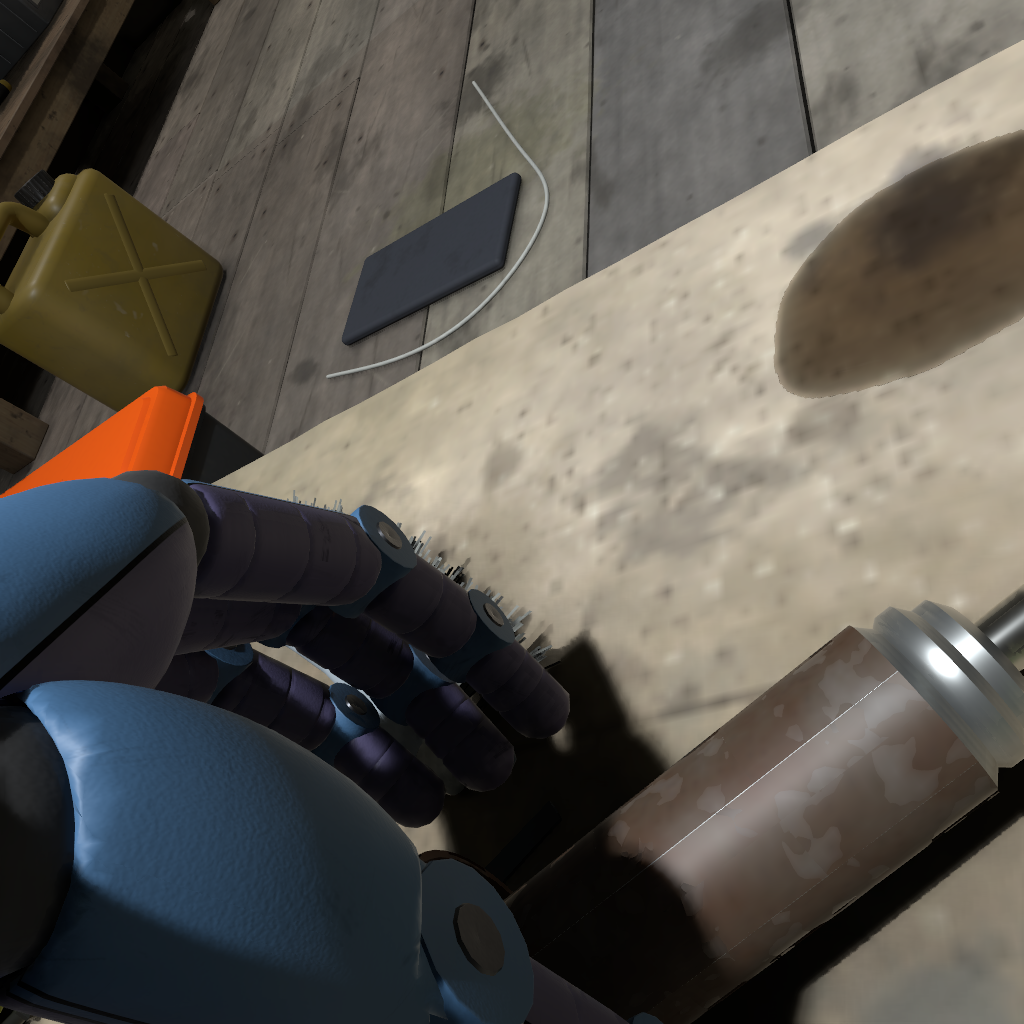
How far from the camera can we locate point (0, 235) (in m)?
1.119

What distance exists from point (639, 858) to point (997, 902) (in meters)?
0.060

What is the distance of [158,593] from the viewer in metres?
0.110

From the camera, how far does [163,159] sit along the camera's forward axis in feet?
6.182

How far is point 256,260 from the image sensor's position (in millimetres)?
1264

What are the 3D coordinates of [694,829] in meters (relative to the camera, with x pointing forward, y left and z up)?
(0.152, -0.029, -0.050)

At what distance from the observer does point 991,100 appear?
0.241 m

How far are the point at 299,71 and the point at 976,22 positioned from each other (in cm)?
121.1

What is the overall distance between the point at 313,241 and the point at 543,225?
432 mm

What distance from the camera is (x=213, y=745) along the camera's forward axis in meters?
0.089

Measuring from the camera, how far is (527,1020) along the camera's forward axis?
115 millimetres

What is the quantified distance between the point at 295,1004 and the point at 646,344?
0.223m

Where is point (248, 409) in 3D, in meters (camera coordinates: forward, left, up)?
(1.056, 0.286, 0.111)

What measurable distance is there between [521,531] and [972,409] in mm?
124

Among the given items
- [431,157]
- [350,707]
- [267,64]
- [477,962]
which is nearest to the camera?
[477,962]

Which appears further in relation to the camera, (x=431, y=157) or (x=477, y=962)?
(x=431, y=157)

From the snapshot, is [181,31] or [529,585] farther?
[181,31]

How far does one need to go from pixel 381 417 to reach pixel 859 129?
188 mm

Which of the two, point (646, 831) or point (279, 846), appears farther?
point (646, 831)

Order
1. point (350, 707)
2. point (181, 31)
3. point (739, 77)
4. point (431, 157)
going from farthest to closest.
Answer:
point (181, 31) → point (431, 157) → point (739, 77) → point (350, 707)

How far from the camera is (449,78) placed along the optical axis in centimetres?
112.6

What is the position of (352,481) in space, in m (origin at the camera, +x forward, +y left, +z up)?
(0.357, 0.059, 0.011)

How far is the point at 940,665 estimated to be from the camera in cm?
14.6
